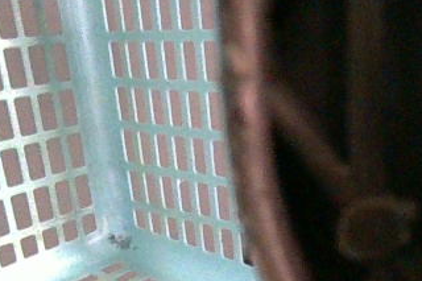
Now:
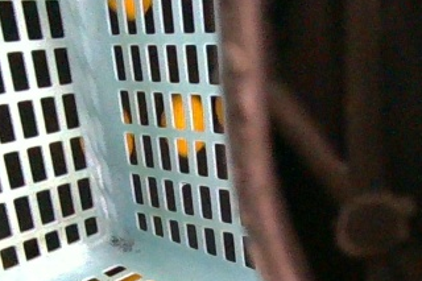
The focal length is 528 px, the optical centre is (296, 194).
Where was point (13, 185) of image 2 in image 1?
[11, 182]
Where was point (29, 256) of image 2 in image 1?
[27, 254]
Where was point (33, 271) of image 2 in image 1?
[30, 268]
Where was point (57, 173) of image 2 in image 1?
[54, 170]
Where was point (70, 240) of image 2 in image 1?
[68, 238]
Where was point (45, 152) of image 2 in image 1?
[42, 149]
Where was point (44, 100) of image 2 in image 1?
[41, 97]
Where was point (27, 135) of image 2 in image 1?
[24, 132]
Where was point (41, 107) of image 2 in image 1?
[38, 104]
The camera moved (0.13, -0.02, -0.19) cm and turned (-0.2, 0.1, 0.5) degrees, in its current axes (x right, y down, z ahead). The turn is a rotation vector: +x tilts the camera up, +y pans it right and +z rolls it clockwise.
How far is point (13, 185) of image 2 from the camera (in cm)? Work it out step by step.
In image 1: (11, 182)
Lens distortion: small
With the camera's turn undone = (11, 182) rotated by (0.2, -0.1, -0.5) degrees = (10, 183)
Shift in x = 10 − 13 = -3 px, too small to triangulate
Depth ≈ 29.7 cm
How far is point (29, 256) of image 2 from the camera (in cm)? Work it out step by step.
In image 1: (27, 254)
Lens distortion: small
With the camera's turn undone = (27, 254) rotated by (0.2, -0.1, -0.5) degrees = (26, 255)
Shift in x = 26 − 29 = -3 px, too small to triangulate
Depth ≈ 31.3 cm
